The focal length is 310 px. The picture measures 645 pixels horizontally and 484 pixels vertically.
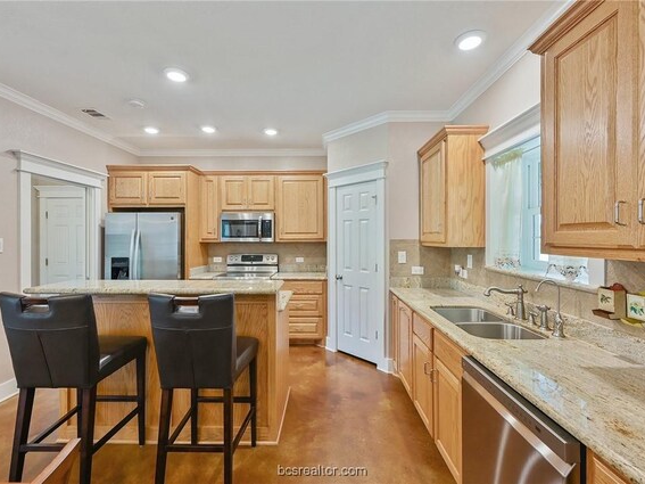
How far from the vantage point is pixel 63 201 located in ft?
13.4

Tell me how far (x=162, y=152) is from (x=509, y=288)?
4840mm

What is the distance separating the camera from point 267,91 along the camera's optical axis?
2809 millimetres

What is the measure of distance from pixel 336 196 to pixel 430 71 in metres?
1.73

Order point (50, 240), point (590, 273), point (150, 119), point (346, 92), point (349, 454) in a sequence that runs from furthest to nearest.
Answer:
point (50, 240) → point (150, 119) → point (346, 92) → point (349, 454) → point (590, 273)

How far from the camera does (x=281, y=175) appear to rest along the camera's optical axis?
439cm

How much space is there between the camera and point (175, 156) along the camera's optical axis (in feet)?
15.4

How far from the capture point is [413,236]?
10.7ft

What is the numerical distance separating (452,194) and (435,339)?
49.8 inches

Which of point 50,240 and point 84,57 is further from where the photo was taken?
point 50,240

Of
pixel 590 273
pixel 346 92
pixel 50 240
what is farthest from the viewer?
pixel 50 240

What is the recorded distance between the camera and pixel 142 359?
2030 millimetres

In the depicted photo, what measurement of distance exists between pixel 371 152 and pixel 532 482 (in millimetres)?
3026

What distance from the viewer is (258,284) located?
2120 millimetres

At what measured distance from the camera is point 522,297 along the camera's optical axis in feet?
6.43

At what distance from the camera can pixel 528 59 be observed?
2048mm

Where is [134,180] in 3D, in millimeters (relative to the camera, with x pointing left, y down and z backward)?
(2521, -825, -4103)

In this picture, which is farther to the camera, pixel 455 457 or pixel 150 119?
pixel 150 119

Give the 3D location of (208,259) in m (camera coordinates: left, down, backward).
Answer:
(1.76, 0.26, -4.72)

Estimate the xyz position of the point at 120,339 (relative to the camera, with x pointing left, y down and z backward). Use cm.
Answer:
(131, 63, -197)

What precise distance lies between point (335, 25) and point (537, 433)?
89.7 inches

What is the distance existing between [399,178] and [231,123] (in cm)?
204

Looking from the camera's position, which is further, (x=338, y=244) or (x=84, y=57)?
(x=338, y=244)
